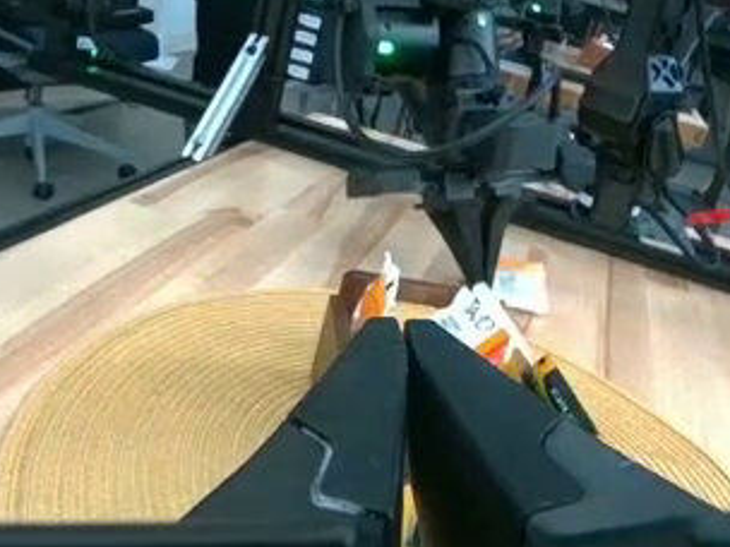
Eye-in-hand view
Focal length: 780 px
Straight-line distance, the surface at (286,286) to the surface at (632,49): 14in.
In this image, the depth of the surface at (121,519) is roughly 12in.
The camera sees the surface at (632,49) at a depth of 25in.
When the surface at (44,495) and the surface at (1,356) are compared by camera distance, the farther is the surface at (1,356).
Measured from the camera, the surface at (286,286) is 21in away.
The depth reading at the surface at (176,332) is 17in.
